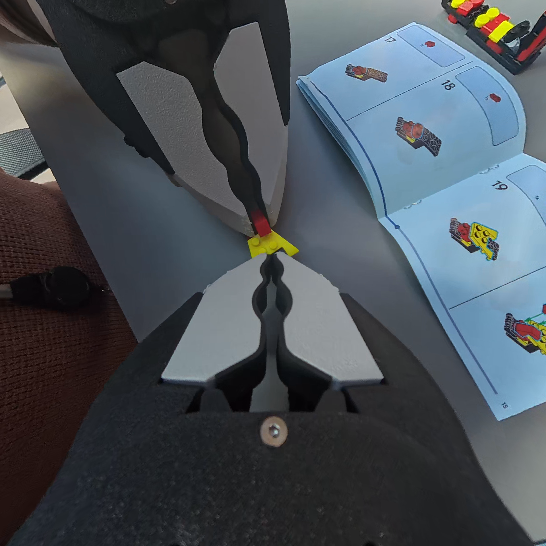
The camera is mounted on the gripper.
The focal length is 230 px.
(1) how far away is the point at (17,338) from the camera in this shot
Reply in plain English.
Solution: I'd say 13.1 centimetres.
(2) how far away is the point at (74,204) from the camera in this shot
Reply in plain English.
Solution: I'd say 18.8 centimetres.
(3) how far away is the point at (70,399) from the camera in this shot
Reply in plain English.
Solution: I'd say 15.5 centimetres.
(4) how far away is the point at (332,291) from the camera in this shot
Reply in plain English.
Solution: I'd say 9.6 centimetres.
